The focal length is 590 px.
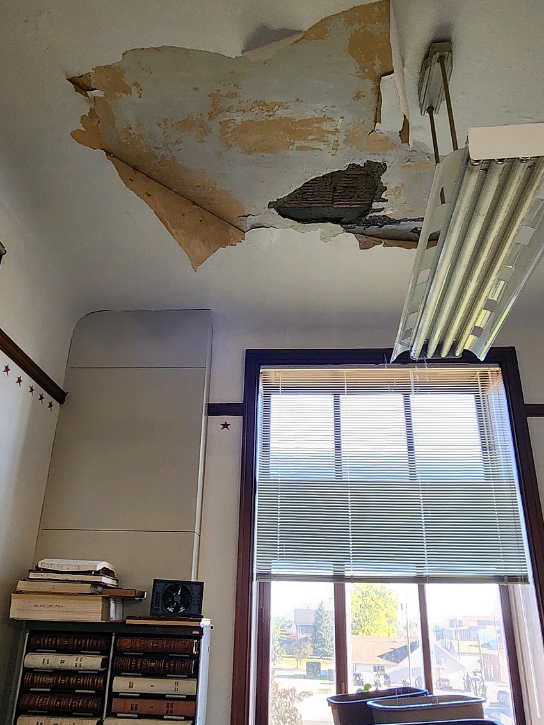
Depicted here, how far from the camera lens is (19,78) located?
2458 millimetres

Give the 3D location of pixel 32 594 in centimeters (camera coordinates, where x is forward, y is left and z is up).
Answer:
(299, 126, -122)

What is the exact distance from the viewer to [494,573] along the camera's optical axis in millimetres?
3653

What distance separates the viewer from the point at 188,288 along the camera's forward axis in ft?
13.1

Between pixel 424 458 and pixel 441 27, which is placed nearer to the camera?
pixel 441 27

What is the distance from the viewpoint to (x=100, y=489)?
3.74m

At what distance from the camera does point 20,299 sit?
134 inches

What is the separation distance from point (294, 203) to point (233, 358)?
146 cm

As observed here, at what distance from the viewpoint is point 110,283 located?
395cm

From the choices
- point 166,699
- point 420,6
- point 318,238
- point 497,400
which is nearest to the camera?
point 420,6

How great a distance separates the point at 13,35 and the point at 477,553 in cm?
366

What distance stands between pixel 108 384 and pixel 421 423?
2.20m

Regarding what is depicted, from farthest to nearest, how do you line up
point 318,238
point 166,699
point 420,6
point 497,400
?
point 497,400, point 318,238, point 166,699, point 420,6

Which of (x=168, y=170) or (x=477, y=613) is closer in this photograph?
(x=168, y=170)

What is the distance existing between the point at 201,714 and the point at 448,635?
1590mm

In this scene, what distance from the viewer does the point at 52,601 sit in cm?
298

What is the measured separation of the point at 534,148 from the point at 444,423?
101 inches

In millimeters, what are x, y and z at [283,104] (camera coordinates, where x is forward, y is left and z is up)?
(2585, -50, 1113)

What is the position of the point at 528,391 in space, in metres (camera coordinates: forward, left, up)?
(4.13, -1.79, -0.20)

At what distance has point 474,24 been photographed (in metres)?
2.23

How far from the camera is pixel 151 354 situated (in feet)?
13.7

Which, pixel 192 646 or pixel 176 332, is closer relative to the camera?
pixel 192 646

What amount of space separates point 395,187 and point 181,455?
209 cm
